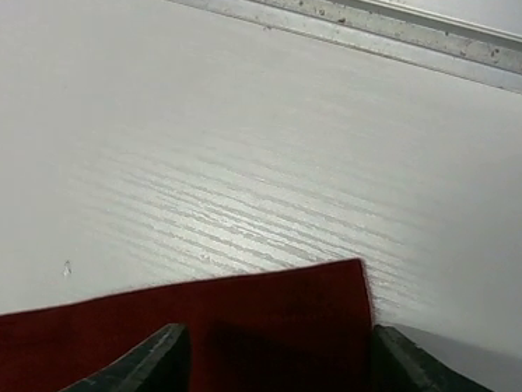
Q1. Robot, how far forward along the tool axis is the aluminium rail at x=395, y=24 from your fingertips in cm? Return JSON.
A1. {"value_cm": 7.4}

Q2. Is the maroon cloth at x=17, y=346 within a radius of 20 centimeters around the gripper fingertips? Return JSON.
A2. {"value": true}

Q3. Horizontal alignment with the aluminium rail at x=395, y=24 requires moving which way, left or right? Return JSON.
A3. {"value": "right"}

